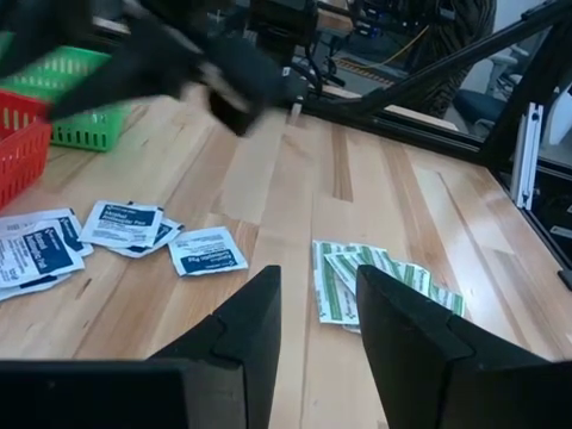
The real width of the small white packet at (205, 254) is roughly 5 cm.
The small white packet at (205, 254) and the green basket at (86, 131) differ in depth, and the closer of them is the small white packet.
